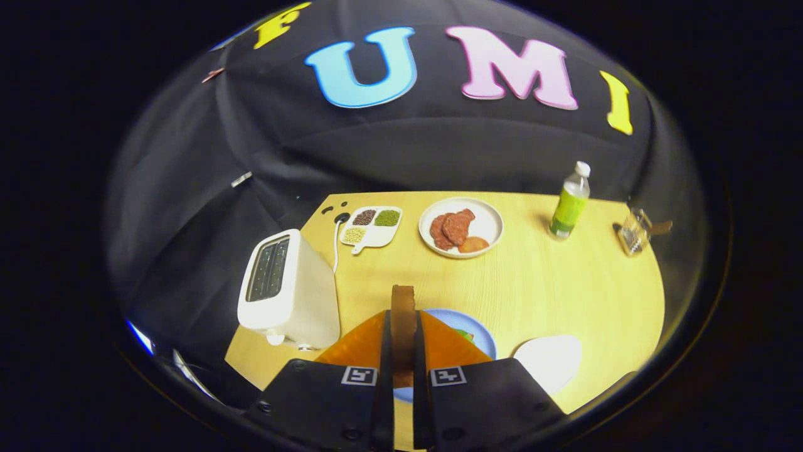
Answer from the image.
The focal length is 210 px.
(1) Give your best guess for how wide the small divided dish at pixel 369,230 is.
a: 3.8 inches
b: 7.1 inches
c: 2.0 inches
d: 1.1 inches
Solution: b
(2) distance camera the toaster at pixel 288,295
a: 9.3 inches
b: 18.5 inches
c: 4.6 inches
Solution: a
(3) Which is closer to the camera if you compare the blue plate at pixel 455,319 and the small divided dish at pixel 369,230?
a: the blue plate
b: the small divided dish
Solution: a
